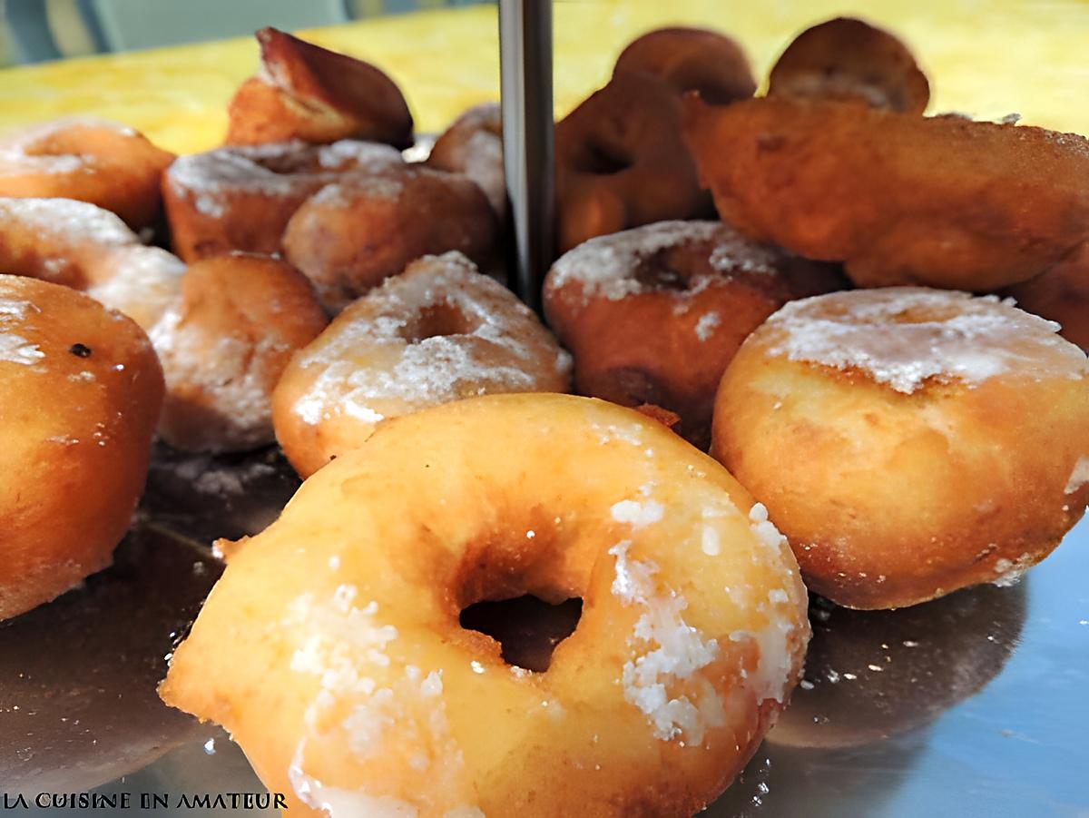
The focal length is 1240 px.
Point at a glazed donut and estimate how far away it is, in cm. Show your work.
Pixel: (412, 358)
Edges: (272, 414), (529, 311)
Size in the image = sqrt((529 - 272)^2 + (414 - 311)^2) = 277 px
Real size: about 6.7 cm
Depth = focal length * real size / size in the image = 1240 * 6.7 / 277 = 30.0 cm
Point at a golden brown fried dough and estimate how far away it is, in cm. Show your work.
Pixel: (386, 229)
Edges: (285, 255), (488, 205)
Size in the image = sqrt((488 - 285)^2 + (255 - 205)^2) = 209 px
Real size: about 6.0 cm
Depth = focal length * real size / size in the image = 1240 * 6.0 / 209 = 35.6 cm
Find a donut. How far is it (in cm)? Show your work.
Pixel: (670, 310)
Edges: (561, 341), (831, 269)
Size in the image = sqrt((831 - 561)^2 + (341 - 269)^2) = 279 px
Real size: about 7.2 cm
Depth = focal length * real size / size in the image = 1240 * 7.2 / 279 = 32.0 cm
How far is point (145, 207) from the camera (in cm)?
38.0
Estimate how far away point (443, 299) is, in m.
0.323
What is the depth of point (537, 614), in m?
0.264
